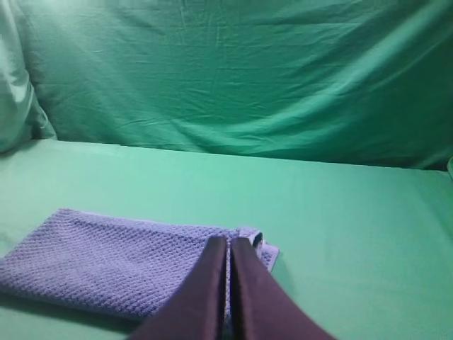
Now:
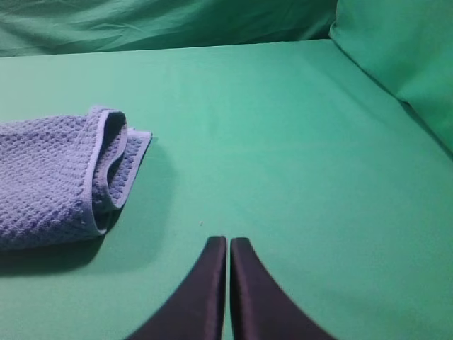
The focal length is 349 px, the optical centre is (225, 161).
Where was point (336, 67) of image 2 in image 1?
[448, 208]
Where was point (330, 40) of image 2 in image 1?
[447, 173]
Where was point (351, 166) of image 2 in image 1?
[443, 320]
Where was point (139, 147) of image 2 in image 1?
[269, 261]
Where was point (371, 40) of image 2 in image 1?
out of view
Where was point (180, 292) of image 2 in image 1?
on the gripper
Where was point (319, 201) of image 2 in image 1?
out of view
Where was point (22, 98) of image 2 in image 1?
[188, 195]
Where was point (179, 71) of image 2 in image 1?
[303, 187]
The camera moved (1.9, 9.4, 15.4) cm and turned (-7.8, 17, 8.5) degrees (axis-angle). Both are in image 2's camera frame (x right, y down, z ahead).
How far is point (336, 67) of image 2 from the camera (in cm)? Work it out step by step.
Same point in image 1: (448, 208)
Lens distortion: small
Without the rotation = (448, 208) rotated by (7.8, -17, -8.5) degrees = (323, 135)
Disparity in y = 135 − 67 = 68 px
Pixels from centre = 135 − 161 = -26 px
Depth = (focal length × move down − pixels from centre × move ahead) ÷ disparity = (349 × 9.4 − (-26) × 15.4) ÷ 68 = (3280.6 − (-400.4)) ÷ 68 = 3681 ÷ 68 = 54.1 cm
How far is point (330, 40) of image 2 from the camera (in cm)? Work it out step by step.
Same point in image 1: (447, 173)
Lens distortion: small
Without the rotation = (447, 173) rotated by (7.8, -17, -8.5) degrees = (319, 105)
Disparity in y = 105 − 40 = 65 px
Pixels from centre = 105 − 161 = -56 px
Depth = (focal length × move down − pixels from centre × move ahead) ÷ disparity = (349 × 9.4 − (-56) × 15.4) ÷ 65 = (3280.6 − (-862.4)) ÷ 65 = 4143 ÷ 65 = 63.7 cm
